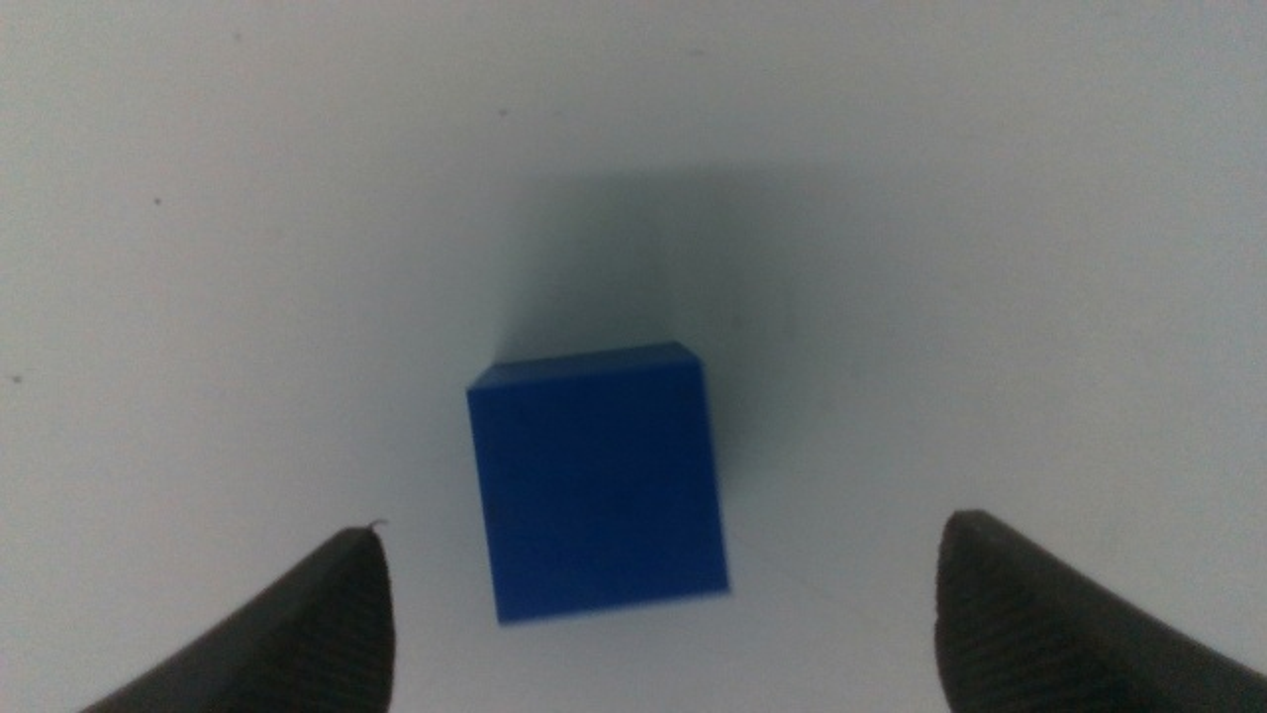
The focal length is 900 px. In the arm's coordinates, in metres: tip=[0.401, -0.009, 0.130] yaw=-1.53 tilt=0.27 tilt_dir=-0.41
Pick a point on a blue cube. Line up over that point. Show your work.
Blue cube: pixel (598, 482)
Where the gripper would land: (616, 475)
Gap right in the image ~ -0.004 m
Gap up in the image ~ -0.002 m
Image right, in the arm's axes = (cos(yaw), sin(yaw)) = (cos(-1.53), sin(-1.53)) = (0.041, -0.999)
Image up, in the arm's axes = (-sin(yaw), cos(yaw)) = (0.999, 0.041)
Move = gap right * image right + gap up * image up = -0.004 * (0.041, -0.999) + (-0.002) * (0.999, 0.041) = (-0.002, 0.004) m
New position = tip + move = (0.401, -0.009) + (-0.002, 0.004) = (0.399, -0.005) m
Length of the move = sqrt((-0.002)**2 + 0.004**2) = 0.004 m
Lined up to begin with (within 0.02 m)? 0.004 < 0.02, so yes
